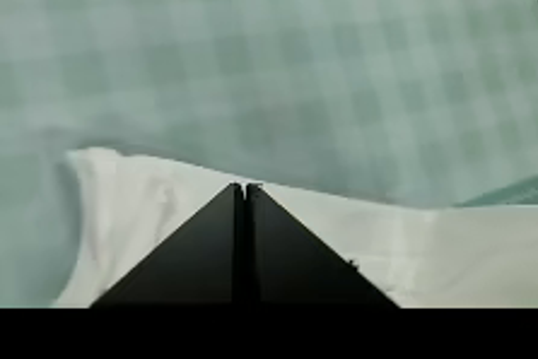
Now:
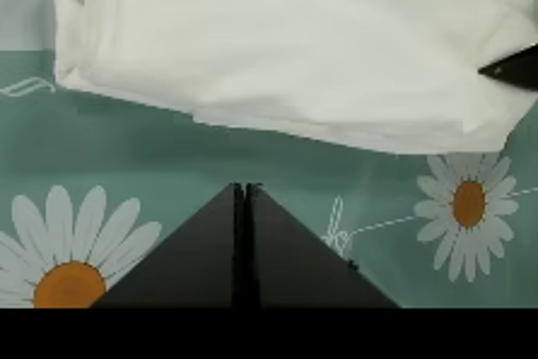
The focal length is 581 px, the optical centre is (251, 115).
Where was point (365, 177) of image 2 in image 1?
out of view
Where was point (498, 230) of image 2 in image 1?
out of view
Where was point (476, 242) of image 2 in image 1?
out of view
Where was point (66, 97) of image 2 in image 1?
out of view
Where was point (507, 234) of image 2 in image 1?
out of view
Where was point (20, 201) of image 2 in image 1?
out of view
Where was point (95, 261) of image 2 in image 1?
out of view
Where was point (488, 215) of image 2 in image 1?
out of view
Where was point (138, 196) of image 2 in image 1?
out of view
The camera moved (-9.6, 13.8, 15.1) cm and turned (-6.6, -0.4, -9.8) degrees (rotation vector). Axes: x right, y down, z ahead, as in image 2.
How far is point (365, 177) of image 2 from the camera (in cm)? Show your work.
Same point in image 1: out of view, so can't triangulate
Estimated depth ≈ 40.9 cm
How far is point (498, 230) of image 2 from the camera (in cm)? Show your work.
Same point in image 1: out of view, so can't triangulate
Estimated depth ≈ 48.0 cm
